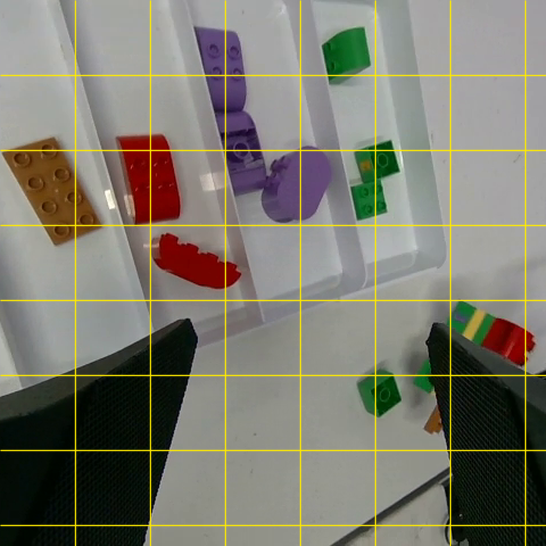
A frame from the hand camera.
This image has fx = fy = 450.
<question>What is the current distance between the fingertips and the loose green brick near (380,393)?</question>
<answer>About 11.7 inches straight-line.</answer>
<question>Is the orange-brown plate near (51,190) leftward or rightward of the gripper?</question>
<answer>Left, that's it.</answer>
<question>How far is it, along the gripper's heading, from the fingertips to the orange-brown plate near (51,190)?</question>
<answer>It's 5.5 inches.</answer>
